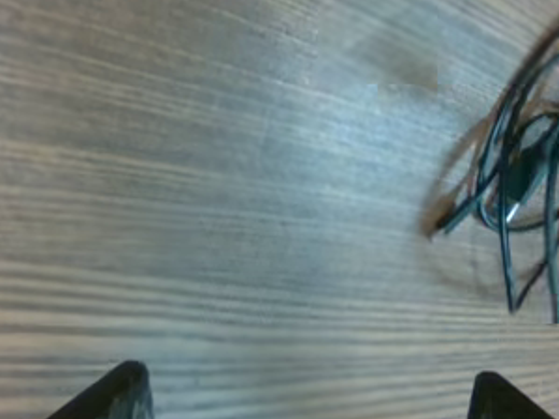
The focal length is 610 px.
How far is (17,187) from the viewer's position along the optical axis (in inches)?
6.68

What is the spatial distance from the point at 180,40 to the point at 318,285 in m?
0.116

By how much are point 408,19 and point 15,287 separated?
159mm

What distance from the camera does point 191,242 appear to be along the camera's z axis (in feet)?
0.680

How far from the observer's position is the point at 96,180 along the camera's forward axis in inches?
7.10

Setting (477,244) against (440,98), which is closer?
(440,98)

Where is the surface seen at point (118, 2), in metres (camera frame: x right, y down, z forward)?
(-0.043, -0.056, 0.164)

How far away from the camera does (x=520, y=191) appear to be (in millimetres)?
302

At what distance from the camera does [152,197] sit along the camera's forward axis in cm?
19.2

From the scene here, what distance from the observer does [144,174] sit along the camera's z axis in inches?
7.41

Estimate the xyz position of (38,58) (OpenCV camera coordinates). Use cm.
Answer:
(-6.2, -3.9, 15.9)

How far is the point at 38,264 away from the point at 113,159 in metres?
0.037

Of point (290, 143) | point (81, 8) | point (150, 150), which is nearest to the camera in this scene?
point (81, 8)

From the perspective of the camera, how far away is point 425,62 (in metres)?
0.232

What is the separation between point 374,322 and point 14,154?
0.174 meters

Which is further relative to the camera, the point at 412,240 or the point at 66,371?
the point at 412,240

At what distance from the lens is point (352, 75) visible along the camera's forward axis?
21.6cm

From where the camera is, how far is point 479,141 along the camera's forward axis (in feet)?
0.882

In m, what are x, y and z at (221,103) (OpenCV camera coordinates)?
(-0.018, -0.033, 0.192)

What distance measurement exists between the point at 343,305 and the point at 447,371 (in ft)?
0.347

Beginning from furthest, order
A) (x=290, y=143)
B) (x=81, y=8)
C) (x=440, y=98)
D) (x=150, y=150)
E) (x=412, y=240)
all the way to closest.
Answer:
(x=412, y=240) → (x=440, y=98) → (x=290, y=143) → (x=150, y=150) → (x=81, y=8)

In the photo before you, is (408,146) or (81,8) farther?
(408,146)

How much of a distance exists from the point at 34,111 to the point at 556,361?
1.221 ft
